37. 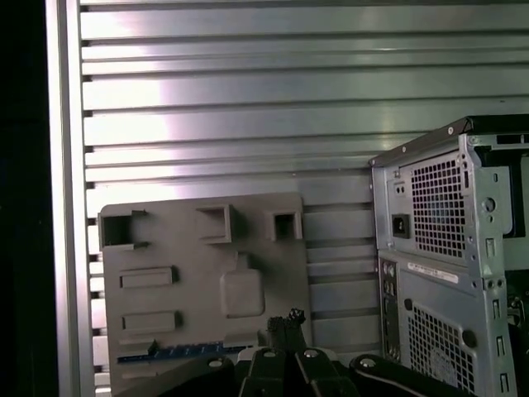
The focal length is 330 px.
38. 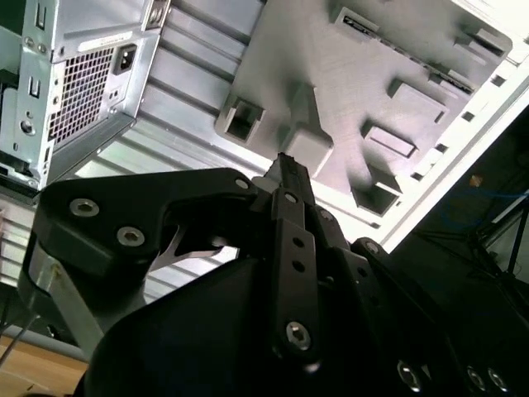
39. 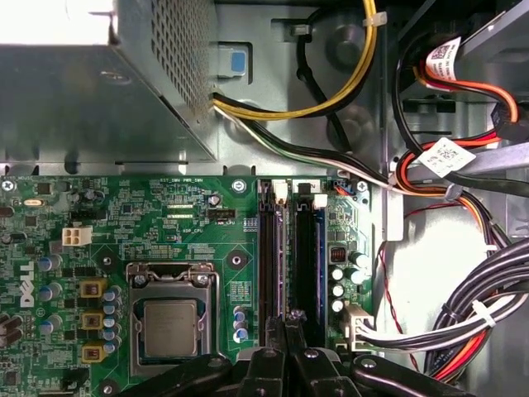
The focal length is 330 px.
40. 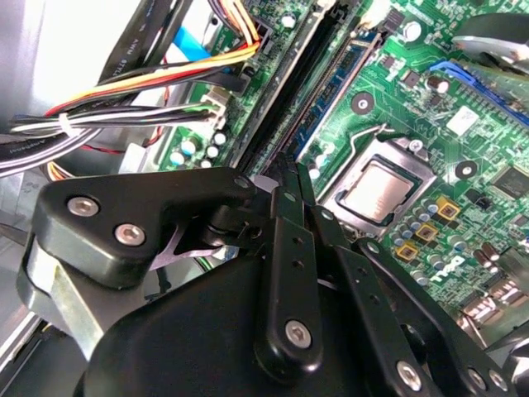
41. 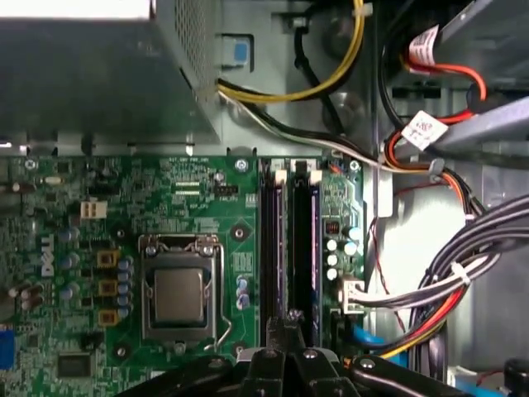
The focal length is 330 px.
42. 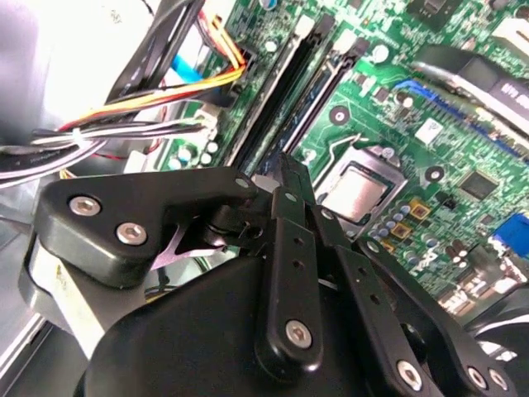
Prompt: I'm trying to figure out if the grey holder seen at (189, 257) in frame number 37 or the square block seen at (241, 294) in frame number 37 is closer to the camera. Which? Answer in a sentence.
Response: The grey holder seen at (189, 257) in frame number 37 and the square block seen at (241, 294) in frame number 37 differ in depth, and the closer of them is the square block.

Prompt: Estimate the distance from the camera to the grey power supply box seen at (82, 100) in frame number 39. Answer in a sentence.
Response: Measured from the camera, the grey power supply box seen at (82, 100) in frame number 39 is 7.9 cm away.

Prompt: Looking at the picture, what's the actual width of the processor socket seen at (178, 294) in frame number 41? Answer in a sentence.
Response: Width-wise, the processor socket seen at (178, 294) in frame number 41 comes in at 3.1 cm.

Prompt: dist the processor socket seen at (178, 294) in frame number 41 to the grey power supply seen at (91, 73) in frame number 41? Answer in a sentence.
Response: The distance from the processor socket seen at (178, 294) in frame number 41 to the grey power supply seen at (91, 73) in frame number 41 is 14.2 cm.

